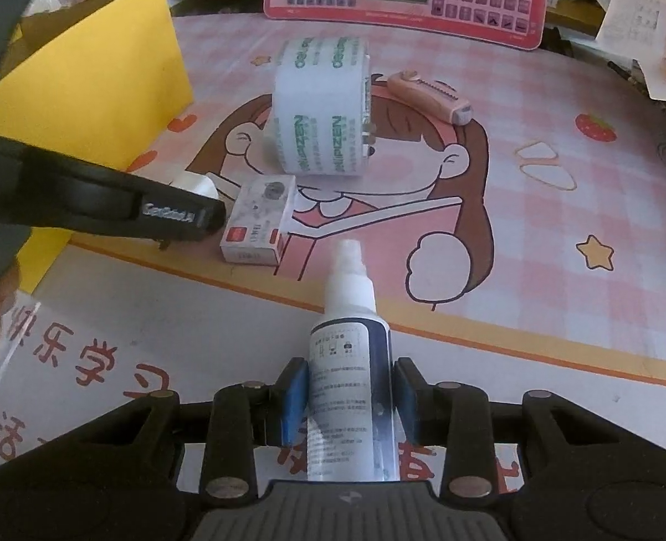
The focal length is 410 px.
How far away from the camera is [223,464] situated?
2.49 inches

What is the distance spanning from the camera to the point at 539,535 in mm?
42

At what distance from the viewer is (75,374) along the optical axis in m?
0.18

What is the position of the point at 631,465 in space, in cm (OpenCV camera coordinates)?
(5.0, 3.3, 5.1)

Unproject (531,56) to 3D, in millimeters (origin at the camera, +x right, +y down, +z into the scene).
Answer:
(197, -215, 340)

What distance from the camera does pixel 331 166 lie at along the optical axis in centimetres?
21.7

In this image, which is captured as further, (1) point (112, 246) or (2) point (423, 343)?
(1) point (112, 246)

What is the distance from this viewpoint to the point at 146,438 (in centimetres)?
6.8

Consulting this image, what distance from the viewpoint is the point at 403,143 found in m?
0.26

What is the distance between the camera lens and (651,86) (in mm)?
196

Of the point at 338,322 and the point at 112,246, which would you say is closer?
the point at 338,322

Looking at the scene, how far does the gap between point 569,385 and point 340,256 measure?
12.2cm

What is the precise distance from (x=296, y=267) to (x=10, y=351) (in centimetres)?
19.0

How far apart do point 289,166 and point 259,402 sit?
152mm

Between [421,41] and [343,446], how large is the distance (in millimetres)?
381

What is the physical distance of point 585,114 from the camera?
0.920ft

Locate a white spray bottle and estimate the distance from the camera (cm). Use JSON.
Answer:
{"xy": [351, 343], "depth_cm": 13.5}

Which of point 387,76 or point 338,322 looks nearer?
point 338,322

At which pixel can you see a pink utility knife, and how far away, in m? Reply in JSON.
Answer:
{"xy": [431, 94], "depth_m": 0.277}
